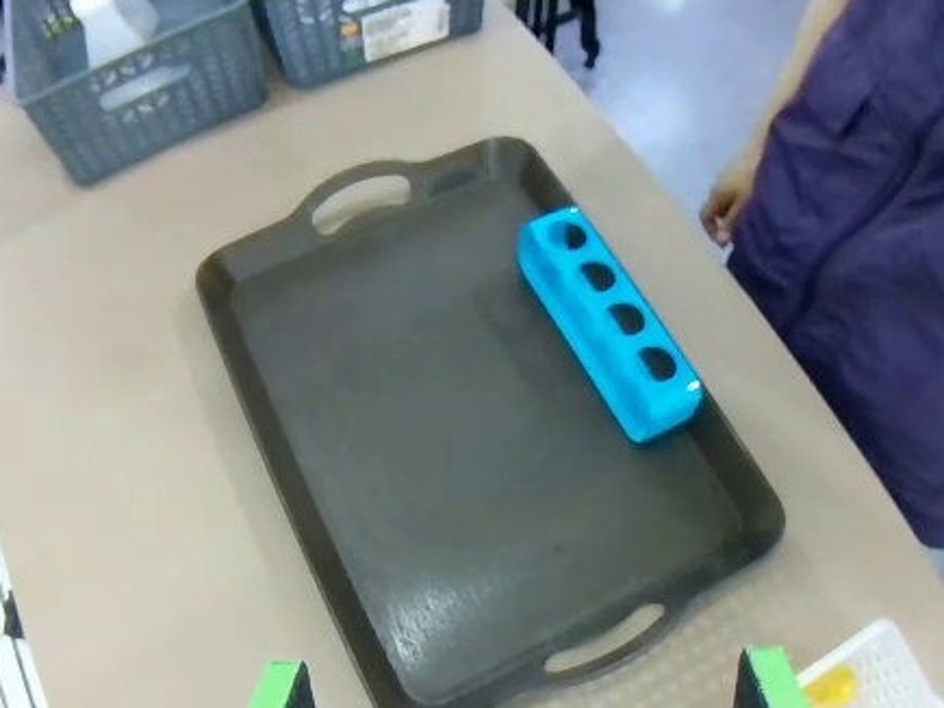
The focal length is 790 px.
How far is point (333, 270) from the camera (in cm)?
58.7
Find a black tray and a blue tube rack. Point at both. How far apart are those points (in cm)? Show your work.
Black tray: at (448, 478), depth: about 52.3 cm
Blue tube rack: at (613, 326), depth: about 51.1 cm
Gap in the image plane: about 14.8 cm
Depth gap = 52.3 - 51.1 = 1.2 cm
Total distance = sqrt(gap in the image plane^2 + depth gap^2) = sqrt(14.8^2 + 1.2^2) = 14.8 cm
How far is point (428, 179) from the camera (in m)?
0.606
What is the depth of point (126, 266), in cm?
59.3
